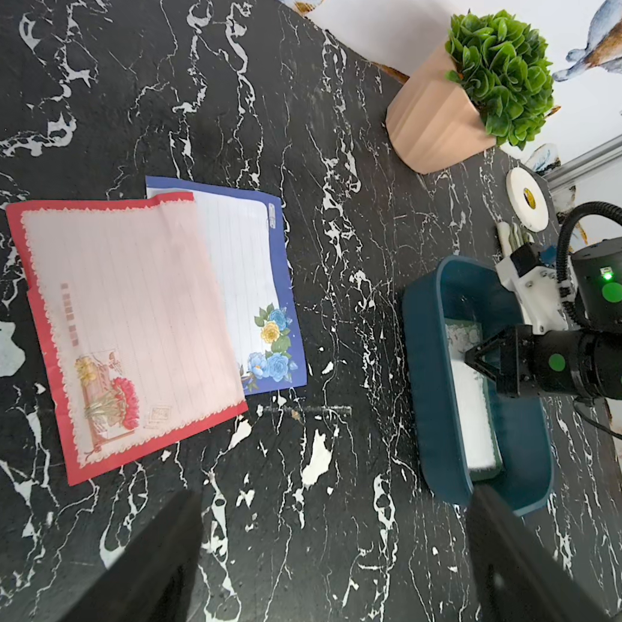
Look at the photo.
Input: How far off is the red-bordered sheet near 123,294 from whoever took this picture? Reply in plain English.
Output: Looks like 27.2cm.
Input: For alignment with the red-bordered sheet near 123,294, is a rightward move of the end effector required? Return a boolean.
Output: False
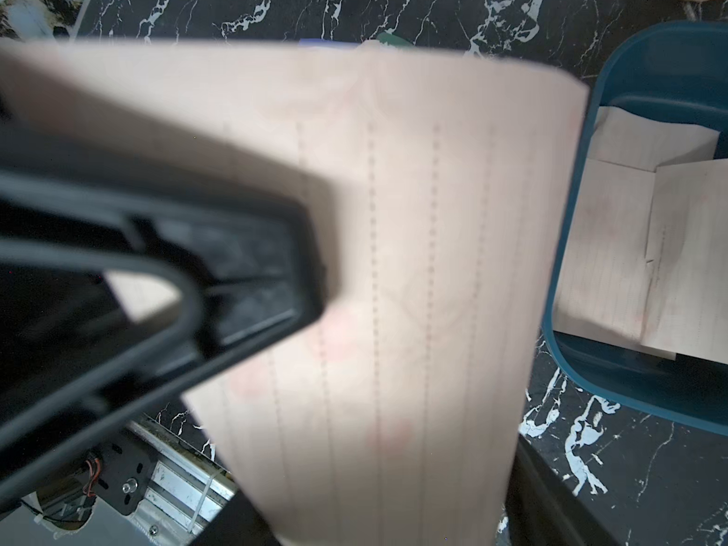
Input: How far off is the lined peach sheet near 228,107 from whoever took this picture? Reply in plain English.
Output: Looks like 4.0cm.
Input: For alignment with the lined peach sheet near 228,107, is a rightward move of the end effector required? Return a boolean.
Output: False
